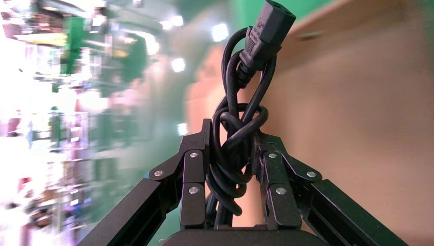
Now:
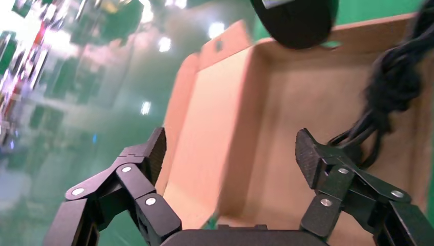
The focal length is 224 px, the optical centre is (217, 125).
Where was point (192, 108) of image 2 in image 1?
hidden
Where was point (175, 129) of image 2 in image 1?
hidden
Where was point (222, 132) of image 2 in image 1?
hidden
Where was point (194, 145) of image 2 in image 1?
hidden
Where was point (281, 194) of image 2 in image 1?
hidden
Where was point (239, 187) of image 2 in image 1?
hidden
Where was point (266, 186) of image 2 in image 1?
hidden
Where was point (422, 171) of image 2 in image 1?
out of view
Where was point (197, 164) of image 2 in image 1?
hidden
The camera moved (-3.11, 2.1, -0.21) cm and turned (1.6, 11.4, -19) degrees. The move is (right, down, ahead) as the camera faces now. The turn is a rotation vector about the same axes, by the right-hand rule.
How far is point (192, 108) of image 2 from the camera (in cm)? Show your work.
In image 1: hidden, so can't triangulate
Depth by eye ≈ 41.3 cm
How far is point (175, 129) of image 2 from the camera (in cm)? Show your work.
In image 1: hidden, so can't triangulate
Depth by eye ≈ 43.4 cm
